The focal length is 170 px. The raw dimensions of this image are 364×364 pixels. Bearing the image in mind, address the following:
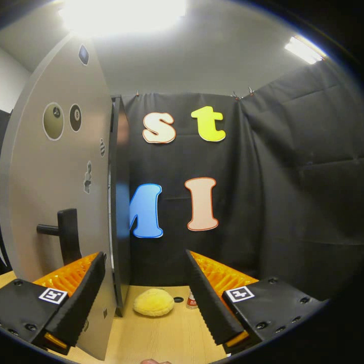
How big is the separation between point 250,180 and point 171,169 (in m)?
0.40

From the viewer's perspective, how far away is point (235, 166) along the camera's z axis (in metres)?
0.81

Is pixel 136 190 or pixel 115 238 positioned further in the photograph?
pixel 136 190

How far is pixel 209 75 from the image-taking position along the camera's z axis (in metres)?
1.12

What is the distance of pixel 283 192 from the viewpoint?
680 millimetres

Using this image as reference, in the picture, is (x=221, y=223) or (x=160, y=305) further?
(x=221, y=223)

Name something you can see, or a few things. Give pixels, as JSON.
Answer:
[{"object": "shoe cabinet door", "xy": [46, 192]}, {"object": "dark bar handle", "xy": [66, 234]}]

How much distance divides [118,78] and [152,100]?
27.29 inches

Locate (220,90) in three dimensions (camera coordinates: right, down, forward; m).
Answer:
(0.345, -0.813, 1.089)

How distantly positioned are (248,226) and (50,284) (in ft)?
2.71

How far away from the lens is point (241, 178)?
790 mm

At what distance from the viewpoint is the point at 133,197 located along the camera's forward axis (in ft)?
2.49

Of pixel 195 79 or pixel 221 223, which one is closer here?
pixel 221 223

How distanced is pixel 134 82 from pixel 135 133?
2.493ft

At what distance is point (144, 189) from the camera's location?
2.523 ft

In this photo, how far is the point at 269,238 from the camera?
67.6 centimetres

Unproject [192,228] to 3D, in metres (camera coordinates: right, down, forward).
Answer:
(0.058, 0.252, 0.760)

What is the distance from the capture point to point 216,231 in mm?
763
